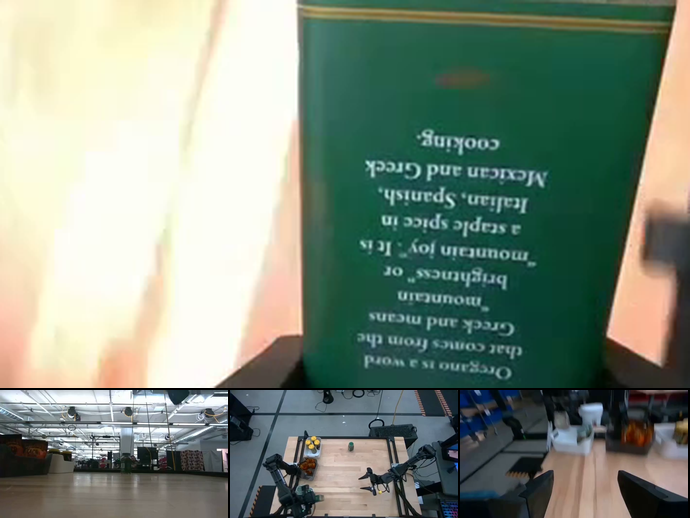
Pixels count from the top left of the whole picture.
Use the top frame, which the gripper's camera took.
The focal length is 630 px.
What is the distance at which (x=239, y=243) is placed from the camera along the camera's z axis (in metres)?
0.286

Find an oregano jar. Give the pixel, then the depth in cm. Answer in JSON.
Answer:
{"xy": [482, 212], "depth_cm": 7.4}

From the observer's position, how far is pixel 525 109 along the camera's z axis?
7.0 cm

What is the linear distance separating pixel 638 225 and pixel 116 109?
245mm

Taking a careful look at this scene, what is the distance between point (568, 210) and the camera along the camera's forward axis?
2.84 inches

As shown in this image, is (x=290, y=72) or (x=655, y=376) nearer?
(x=655, y=376)

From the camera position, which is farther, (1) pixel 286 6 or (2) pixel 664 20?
(1) pixel 286 6

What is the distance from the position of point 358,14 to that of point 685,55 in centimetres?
27.6

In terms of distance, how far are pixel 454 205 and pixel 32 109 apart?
279mm

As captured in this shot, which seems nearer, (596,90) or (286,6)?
(596,90)

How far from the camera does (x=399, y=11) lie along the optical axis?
6.9 centimetres

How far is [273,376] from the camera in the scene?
0.084 m

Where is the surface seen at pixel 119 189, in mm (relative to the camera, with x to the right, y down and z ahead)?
(-103, -2, 293)

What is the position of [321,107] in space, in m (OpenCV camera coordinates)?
(-0.003, -0.010, 0.074)

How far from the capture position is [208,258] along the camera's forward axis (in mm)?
285

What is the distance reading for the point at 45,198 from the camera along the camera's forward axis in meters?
0.293

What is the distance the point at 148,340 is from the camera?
280 millimetres
